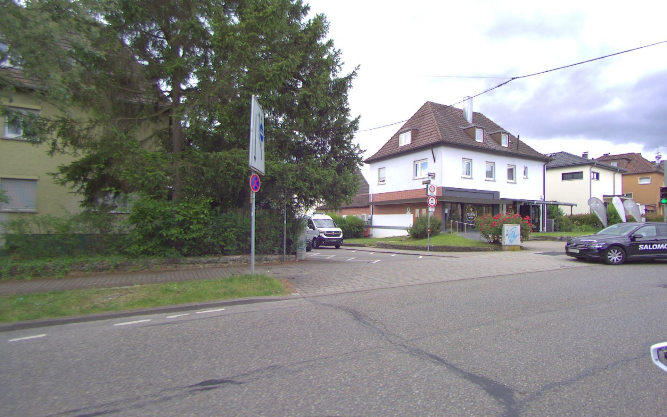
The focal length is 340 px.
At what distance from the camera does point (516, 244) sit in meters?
16.8

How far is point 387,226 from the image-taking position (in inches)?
1203

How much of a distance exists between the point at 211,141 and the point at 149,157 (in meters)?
3.10

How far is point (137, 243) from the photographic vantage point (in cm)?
945

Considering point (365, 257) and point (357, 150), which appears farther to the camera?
point (365, 257)

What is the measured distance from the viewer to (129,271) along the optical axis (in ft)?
28.5

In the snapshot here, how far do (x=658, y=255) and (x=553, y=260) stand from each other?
5.45m

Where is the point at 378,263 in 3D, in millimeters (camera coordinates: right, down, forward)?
(1456, 1739, 11799)

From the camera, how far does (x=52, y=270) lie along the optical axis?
8.22 m

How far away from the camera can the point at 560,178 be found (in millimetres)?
36550

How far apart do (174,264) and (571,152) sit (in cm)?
4493

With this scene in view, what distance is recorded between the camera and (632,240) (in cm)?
1202

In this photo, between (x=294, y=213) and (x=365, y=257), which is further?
(x=365, y=257)

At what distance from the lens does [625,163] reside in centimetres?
4443

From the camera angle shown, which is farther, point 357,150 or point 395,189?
point 395,189

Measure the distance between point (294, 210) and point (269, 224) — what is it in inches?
70.5

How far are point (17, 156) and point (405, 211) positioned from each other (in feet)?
78.2

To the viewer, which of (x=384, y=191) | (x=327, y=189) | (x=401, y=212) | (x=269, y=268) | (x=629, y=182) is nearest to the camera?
(x=269, y=268)

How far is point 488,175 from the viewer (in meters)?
27.8

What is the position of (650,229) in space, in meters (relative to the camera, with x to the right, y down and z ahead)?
(11.34, 0.63, 12.36)

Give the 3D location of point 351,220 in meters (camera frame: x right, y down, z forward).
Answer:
(1.42, 0.87, 31.94)

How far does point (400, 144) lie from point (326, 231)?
35.4ft

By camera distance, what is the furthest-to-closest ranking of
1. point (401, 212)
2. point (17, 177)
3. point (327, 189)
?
1. point (401, 212)
2. point (17, 177)
3. point (327, 189)
